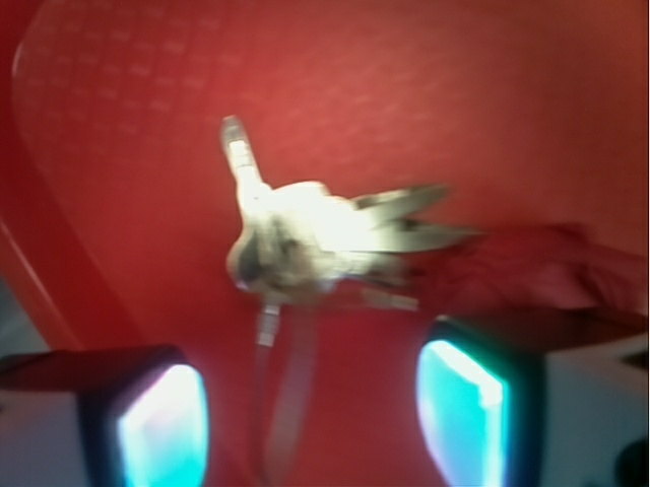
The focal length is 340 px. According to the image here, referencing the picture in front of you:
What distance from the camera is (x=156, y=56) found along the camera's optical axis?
8.2cm

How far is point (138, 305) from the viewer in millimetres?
98

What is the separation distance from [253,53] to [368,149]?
0.037 m

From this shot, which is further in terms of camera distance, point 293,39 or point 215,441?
point 215,441

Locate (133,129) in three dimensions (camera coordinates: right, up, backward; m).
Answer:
(-0.046, 0.031, -0.086)

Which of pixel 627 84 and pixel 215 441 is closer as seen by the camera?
pixel 627 84

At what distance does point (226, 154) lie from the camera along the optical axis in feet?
0.286

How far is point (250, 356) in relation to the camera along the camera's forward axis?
99mm

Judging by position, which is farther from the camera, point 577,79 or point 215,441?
point 215,441

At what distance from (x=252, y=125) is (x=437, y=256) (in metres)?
0.059

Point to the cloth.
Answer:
[548, 270]

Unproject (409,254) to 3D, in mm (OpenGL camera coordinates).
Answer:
(26, -1, -87)

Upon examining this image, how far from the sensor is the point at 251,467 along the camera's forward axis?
108 millimetres

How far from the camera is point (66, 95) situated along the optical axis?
0.086 meters

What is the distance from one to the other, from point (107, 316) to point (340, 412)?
0.246ft

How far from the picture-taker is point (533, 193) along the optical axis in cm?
8.6

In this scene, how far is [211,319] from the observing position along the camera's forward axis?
0.319ft

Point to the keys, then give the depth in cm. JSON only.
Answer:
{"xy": [305, 249], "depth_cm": 8.4}

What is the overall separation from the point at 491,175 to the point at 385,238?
33 millimetres
